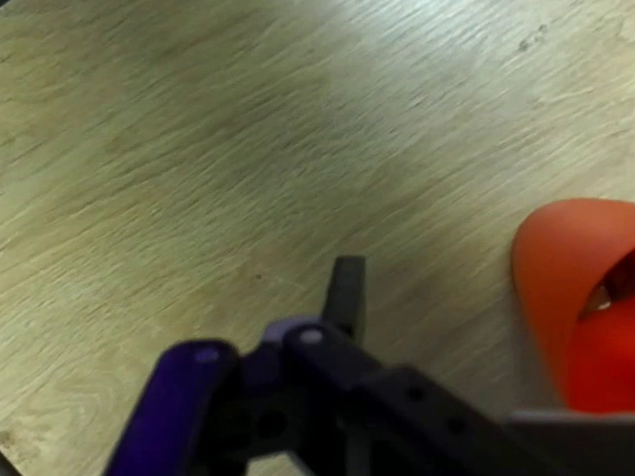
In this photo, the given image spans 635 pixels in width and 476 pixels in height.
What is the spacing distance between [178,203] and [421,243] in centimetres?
12.5

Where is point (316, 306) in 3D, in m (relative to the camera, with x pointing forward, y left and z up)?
(0.315, 0.000, -0.035)

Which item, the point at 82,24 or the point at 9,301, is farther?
the point at 9,301

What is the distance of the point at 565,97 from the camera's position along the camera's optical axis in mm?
277

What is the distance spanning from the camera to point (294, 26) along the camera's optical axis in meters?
0.291

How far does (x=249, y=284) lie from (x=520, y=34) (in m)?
0.184

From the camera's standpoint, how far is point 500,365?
1.006 feet

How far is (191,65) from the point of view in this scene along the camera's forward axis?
30.1 cm

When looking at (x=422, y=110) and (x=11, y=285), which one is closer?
(x=422, y=110)

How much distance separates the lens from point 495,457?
0.075 meters

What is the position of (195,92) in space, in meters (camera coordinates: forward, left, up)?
(0.303, 0.058, 0.071)

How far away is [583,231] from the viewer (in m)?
0.218

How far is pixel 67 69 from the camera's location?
1.015 ft

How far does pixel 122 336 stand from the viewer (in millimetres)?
334

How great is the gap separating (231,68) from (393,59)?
78 millimetres

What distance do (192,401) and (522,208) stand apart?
229 mm

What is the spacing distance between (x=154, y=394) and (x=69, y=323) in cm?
25.6

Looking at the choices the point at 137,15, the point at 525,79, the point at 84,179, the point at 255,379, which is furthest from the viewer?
the point at 84,179

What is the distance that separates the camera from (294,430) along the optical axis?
0.391ft

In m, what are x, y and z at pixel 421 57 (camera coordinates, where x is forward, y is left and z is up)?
(0.285, -0.050, 0.087)

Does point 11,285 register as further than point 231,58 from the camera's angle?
Yes

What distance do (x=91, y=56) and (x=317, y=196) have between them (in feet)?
0.419

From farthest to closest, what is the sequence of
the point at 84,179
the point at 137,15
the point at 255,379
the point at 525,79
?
the point at 84,179 > the point at 137,15 > the point at 525,79 > the point at 255,379
